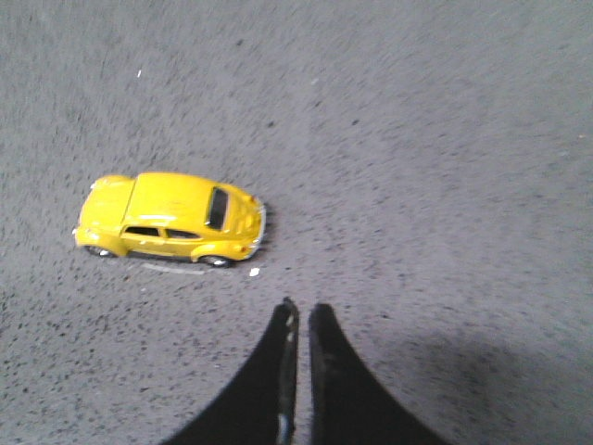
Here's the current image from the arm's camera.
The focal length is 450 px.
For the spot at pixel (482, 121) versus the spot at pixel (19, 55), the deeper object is the spot at pixel (19, 55).
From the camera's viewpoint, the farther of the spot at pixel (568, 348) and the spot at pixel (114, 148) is the spot at pixel (114, 148).
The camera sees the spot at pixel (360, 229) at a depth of 27.5 centimeters.
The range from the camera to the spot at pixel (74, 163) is 30.8 centimeters.
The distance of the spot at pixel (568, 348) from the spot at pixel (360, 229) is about 12.4 centimeters.
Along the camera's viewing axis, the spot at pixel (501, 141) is 30.4 centimeters out.
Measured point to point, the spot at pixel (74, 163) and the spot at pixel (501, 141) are 28.7 centimeters apart.
